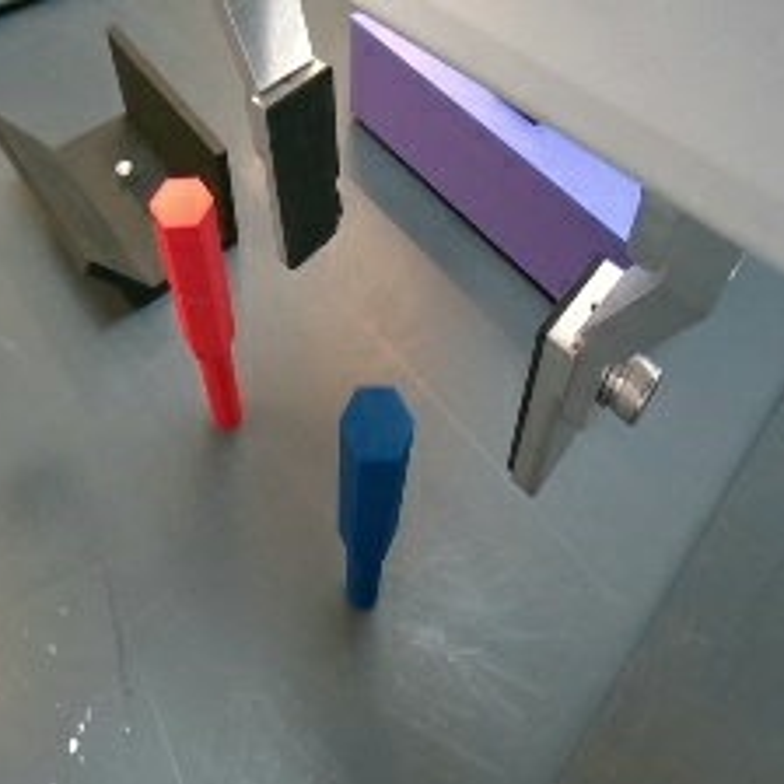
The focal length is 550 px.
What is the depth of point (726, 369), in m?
0.318
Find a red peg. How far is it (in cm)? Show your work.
Pixel: (204, 299)
Endpoints: (177, 309), (228, 296)
Size in pixels = √((228 - 177)² + (309 - 296)²) = 53 px
Physical size ≈ 2.0 cm
Depth = focal length · physical size / size in pixels = 550 · 2.0 / 53 = 20.8 cm
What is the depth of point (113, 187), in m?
0.335
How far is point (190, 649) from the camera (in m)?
0.230
